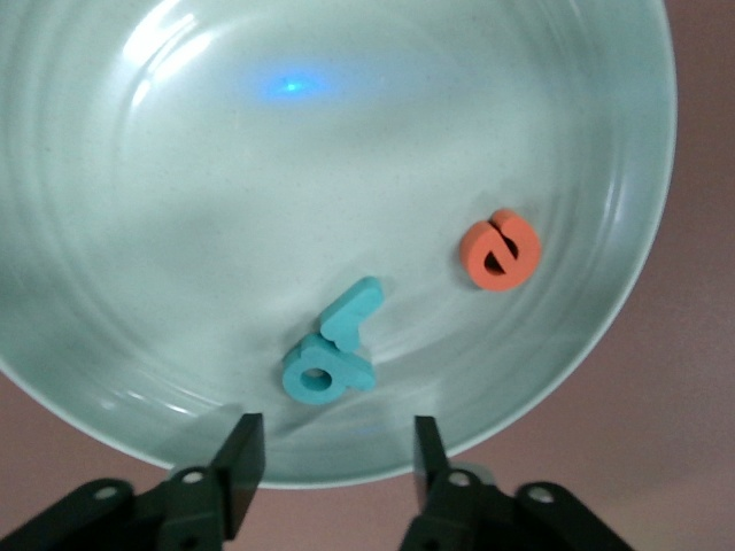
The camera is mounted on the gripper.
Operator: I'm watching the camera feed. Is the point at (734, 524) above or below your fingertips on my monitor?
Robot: The point at (734, 524) appears below the fingertips in the frame.
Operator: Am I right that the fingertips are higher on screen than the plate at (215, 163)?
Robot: No.
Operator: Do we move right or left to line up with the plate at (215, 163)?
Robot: Left, no doubt.
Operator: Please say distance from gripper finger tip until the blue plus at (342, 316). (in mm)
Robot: approx 47 mm
